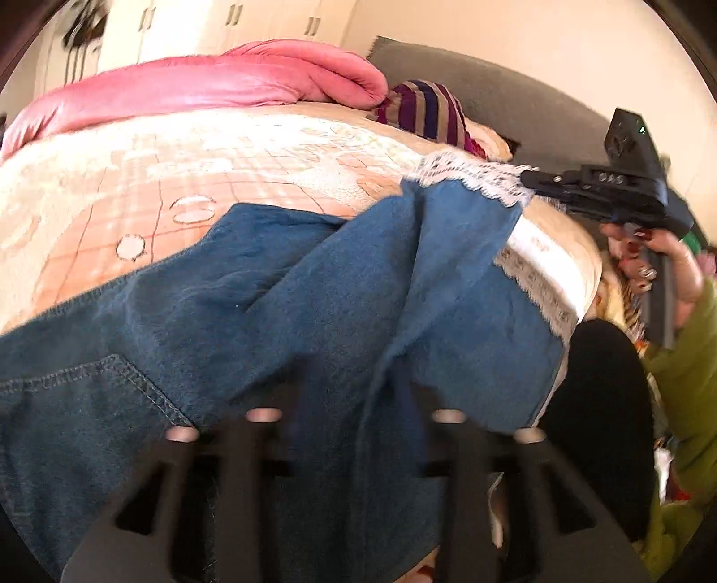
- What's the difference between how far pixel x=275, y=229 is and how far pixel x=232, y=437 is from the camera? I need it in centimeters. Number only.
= 12.3
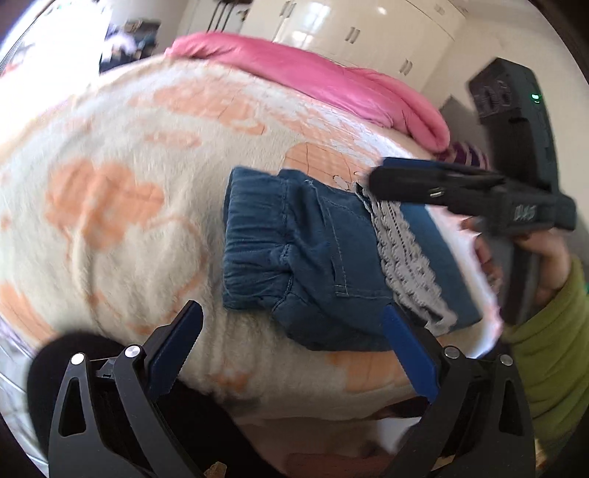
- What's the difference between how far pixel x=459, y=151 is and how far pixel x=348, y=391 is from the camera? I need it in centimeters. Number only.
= 84.6
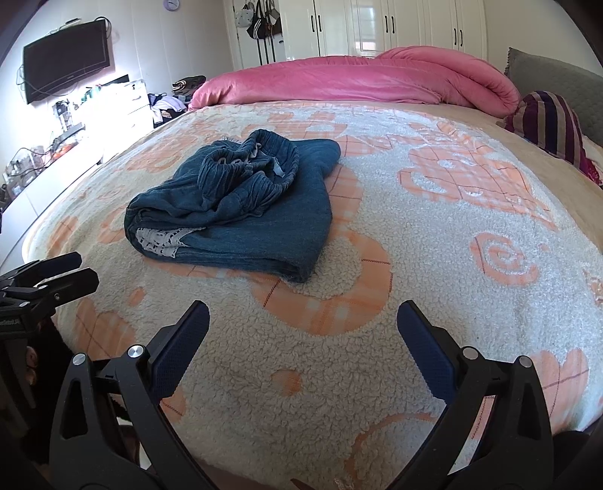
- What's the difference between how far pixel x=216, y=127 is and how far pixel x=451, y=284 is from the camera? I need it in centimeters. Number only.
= 39.2
